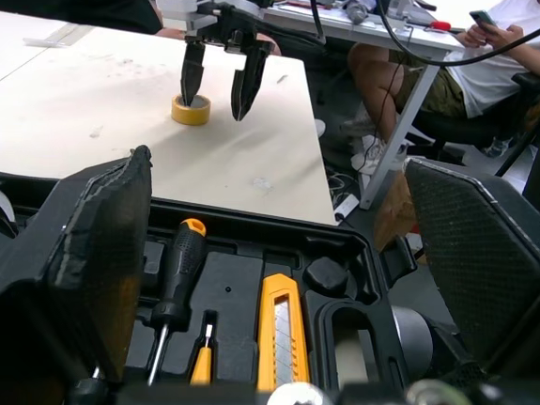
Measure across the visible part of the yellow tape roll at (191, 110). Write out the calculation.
Real size ≈ 4.4 cm
Endpoints: (172, 110), (209, 110)
Size in pixels = 209 - 172 = 37 px
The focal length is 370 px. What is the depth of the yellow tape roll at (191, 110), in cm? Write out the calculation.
Distance = focal length * real size / size in pixels = 370 * 4.4 / 37 = 44.0 cm
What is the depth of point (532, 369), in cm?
6.0
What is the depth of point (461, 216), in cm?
7.3
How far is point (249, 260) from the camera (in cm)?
24.3
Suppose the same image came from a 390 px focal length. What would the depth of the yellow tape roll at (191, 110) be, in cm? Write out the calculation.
Distance = focal length * real size / size in pixels = 390 * 4.4 / 37 = 46.4 cm
